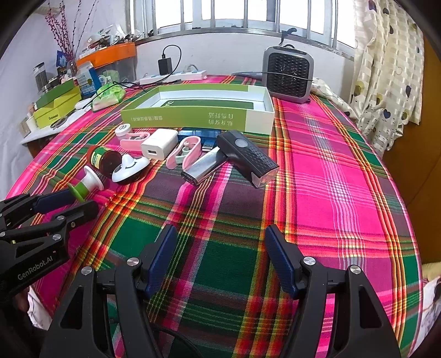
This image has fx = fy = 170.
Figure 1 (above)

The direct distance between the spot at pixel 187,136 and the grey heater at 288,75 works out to 0.28 m.
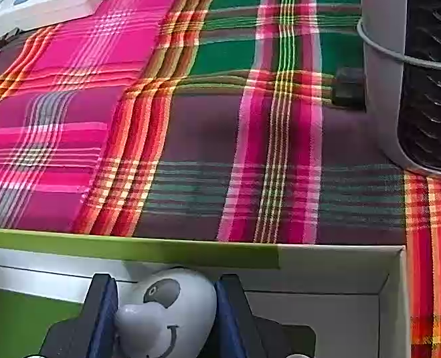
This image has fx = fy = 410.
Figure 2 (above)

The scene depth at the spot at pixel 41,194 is 0.19 m.
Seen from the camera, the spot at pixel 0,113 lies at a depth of 0.24 m.
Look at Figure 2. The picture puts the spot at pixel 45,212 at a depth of 0.19 m.
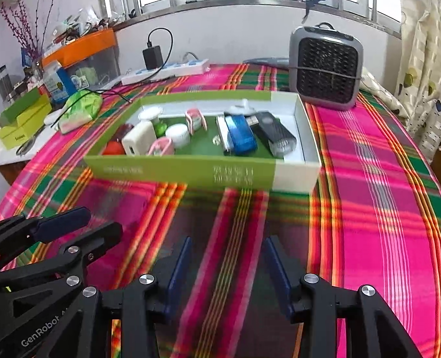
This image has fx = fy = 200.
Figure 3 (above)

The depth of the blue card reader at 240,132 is 0.19 m.
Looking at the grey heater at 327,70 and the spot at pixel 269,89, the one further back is the spot at pixel 269,89.
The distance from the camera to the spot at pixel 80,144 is 0.28 m.
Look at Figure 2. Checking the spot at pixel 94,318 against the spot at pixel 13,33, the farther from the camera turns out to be the spot at pixel 13,33.
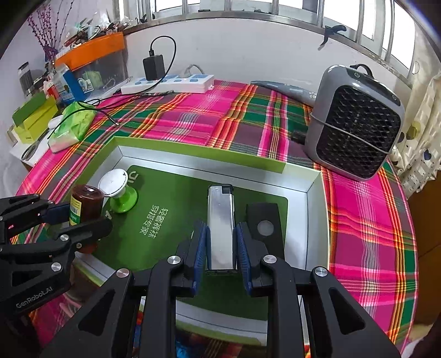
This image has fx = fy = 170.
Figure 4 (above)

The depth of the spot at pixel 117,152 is 0.19 m.
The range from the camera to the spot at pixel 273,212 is 0.13 m.
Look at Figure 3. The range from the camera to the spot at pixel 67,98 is 0.51 m.
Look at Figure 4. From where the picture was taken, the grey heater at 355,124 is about 0.13 m away.
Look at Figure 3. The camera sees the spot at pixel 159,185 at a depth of 0.19 m.
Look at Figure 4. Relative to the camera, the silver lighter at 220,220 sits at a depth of 0.13 m.
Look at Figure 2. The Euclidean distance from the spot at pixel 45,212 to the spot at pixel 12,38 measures 0.21 m.
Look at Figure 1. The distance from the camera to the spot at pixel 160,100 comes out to 0.34 m.
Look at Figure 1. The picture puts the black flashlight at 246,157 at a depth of 0.15 m.
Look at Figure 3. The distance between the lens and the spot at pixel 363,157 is 0.19 m.
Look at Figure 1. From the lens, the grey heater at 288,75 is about 0.29 m away.
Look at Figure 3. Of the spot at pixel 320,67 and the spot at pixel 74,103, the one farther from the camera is the spot at pixel 74,103.
